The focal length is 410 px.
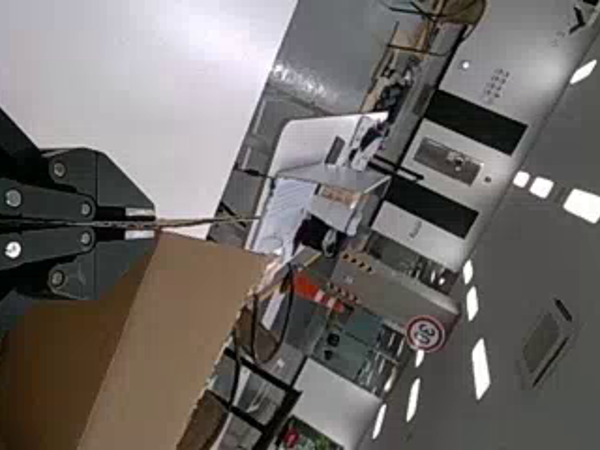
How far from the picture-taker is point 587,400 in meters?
2.78

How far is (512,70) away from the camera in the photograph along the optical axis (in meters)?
9.01

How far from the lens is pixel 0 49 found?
258mm

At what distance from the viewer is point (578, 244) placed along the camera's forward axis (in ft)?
13.78

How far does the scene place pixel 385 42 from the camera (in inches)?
160.74

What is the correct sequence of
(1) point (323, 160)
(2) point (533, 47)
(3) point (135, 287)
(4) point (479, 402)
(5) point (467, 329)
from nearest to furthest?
(3) point (135, 287) → (1) point (323, 160) → (4) point (479, 402) → (5) point (467, 329) → (2) point (533, 47)

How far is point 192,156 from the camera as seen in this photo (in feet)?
1.58

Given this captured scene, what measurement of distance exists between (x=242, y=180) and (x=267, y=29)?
81.95 inches

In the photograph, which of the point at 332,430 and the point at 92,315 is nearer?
the point at 92,315

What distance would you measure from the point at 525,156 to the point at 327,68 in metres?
7.99

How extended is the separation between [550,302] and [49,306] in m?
4.78

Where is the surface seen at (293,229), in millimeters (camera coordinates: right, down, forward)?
(-21, 16, 1406)

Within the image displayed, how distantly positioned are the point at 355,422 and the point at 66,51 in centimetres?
1081.1

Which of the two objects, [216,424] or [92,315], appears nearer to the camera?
[92,315]

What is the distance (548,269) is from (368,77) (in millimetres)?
3076

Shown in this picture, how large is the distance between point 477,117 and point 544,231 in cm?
492.1

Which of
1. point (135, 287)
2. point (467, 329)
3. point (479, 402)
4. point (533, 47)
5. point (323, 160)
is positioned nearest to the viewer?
point (135, 287)

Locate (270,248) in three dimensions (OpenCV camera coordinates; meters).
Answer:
(-0.087, 0.071, 1.245)

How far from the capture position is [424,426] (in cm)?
628.9

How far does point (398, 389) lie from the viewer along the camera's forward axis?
9686 mm

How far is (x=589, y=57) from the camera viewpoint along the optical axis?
315.04 inches

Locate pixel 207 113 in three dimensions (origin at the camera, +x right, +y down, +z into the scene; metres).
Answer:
(-0.105, -0.127, 0.466)

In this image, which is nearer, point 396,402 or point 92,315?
point 92,315
